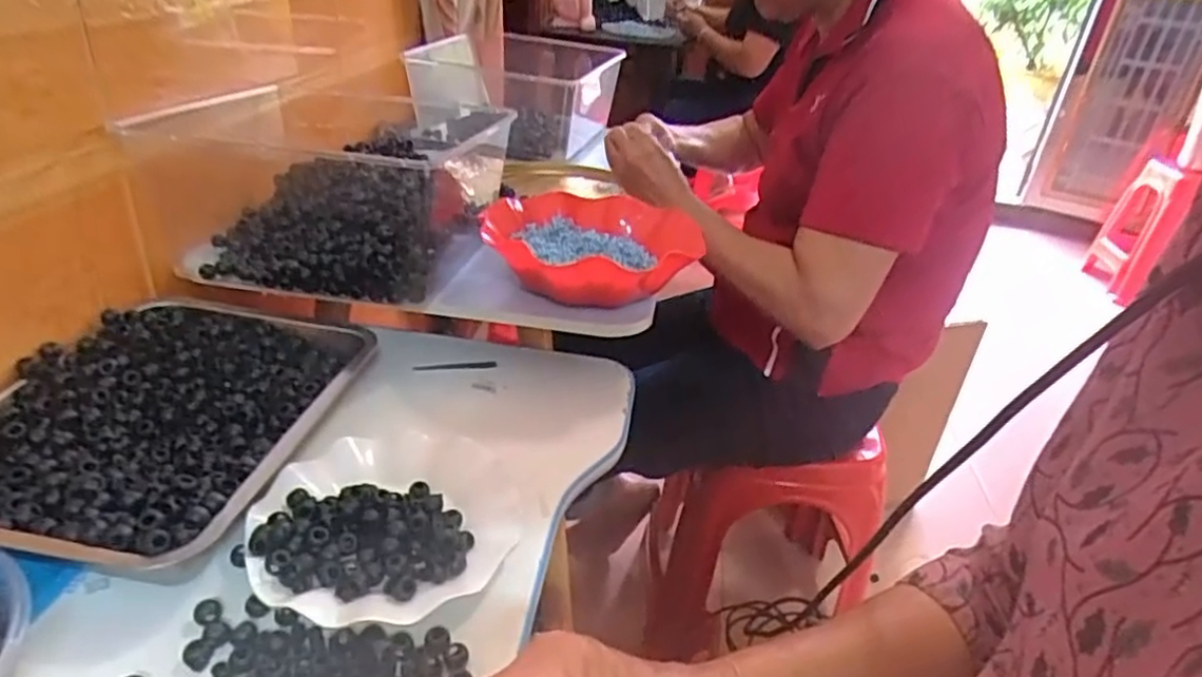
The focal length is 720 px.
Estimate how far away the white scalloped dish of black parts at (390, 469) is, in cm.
51.6
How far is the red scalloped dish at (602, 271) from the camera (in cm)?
75.6
